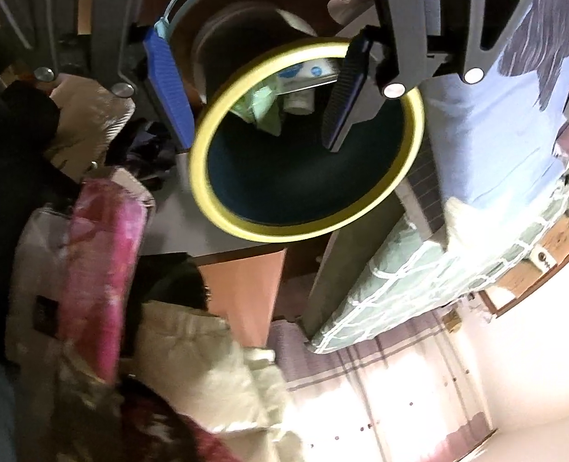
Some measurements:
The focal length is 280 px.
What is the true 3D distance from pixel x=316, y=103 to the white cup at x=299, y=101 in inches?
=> 1.4 in
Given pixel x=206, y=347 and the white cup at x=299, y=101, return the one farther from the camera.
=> the white cup at x=299, y=101
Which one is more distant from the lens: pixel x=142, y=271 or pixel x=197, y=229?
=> pixel x=197, y=229
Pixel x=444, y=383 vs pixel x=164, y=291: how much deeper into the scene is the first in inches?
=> 90.3 in
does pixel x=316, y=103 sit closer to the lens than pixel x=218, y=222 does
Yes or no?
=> no
